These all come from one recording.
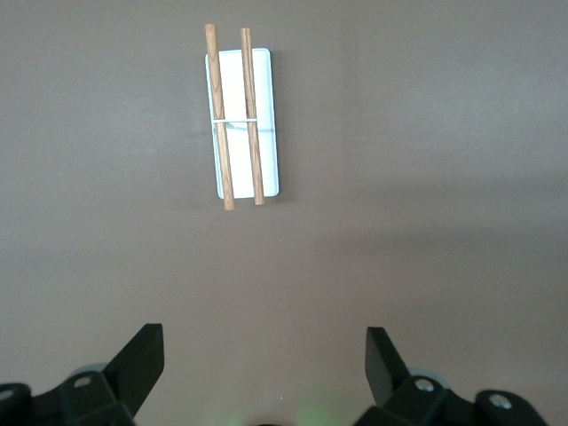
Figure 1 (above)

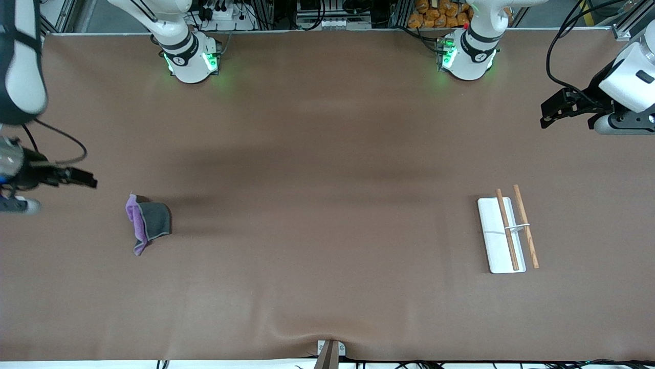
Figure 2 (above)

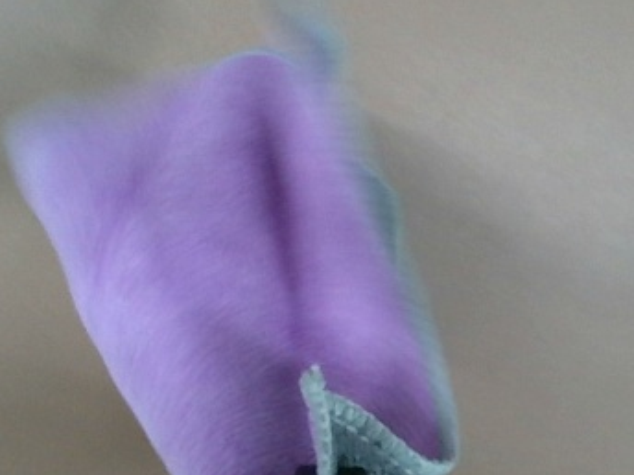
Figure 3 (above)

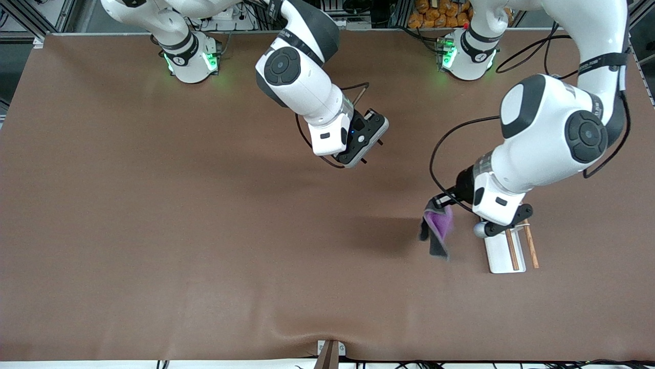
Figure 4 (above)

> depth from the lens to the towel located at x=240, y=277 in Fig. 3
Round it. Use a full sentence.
Measured from the camera, the towel located at x=240, y=277 in Fig. 3 is 0.20 meters away.
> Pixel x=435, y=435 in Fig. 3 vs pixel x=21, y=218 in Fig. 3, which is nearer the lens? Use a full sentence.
Of pixel x=435, y=435 in Fig. 3 and pixel x=21, y=218 in Fig. 3, the camera is closer to pixel x=435, y=435 in Fig. 3.
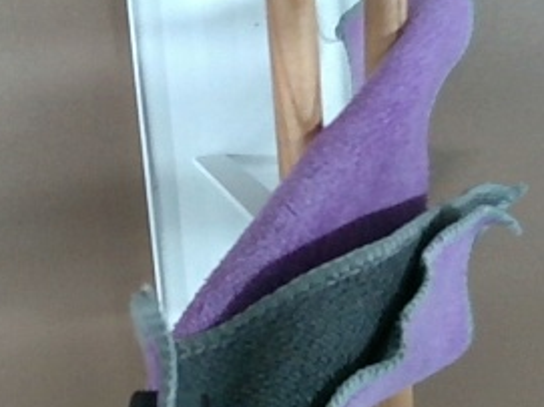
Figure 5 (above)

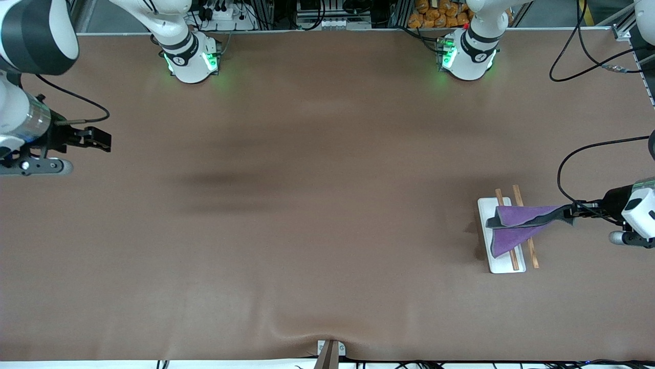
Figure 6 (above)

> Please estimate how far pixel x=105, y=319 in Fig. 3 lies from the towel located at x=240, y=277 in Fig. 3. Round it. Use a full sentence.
The towel located at x=240, y=277 in Fig. 3 lies at a distance from pixel x=105, y=319 in Fig. 3 of about 0.04 meters.
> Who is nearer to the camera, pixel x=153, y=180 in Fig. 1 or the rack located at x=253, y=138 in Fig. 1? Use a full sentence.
The nearer to the camera, of pixel x=153, y=180 in Fig. 1 and the rack located at x=253, y=138 in Fig. 1, is the rack located at x=253, y=138 in Fig. 1.
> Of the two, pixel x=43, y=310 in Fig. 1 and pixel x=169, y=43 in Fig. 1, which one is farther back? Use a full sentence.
Comparing pixel x=43, y=310 in Fig. 1 with pixel x=169, y=43 in Fig. 1, the object at greater depth is pixel x=43, y=310 in Fig. 1.
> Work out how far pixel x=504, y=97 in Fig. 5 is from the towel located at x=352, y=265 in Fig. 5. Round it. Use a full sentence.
The segment joining pixel x=504, y=97 in Fig. 5 and the towel located at x=352, y=265 in Fig. 5 has a length of 0.24 meters.
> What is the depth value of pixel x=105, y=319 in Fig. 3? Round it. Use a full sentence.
Along the camera's viewing axis, pixel x=105, y=319 in Fig. 3 is 0.21 meters out.
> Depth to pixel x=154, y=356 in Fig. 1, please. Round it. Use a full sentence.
The picture puts pixel x=154, y=356 in Fig. 1 at a depth of 0.14 meters.
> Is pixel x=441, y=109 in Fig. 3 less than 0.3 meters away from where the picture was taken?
no
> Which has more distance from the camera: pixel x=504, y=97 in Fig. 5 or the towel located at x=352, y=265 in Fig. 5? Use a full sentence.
As for the towel located at x=352, y=265 in Fig. 5 and pixel x=504, y=97 in Fig. 5, the farther away is pixel x=504, y=97 in Fig. 5.
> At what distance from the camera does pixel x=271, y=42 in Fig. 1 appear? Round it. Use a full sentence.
The distance between the lens and pixel x=271, y=42 in Fig. 1 is 0.56 meters.
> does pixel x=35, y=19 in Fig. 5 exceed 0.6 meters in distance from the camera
no
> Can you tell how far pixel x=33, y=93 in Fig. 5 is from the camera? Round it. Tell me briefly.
The depth of pixel x=33, y=93 in Fig. 5 is 0.34 meters.
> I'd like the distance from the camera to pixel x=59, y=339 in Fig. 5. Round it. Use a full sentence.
The distance from the camera to pixel x=59, y=339 in Fig. 5 is 0.37 meters.
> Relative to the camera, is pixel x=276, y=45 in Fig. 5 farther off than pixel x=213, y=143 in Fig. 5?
no
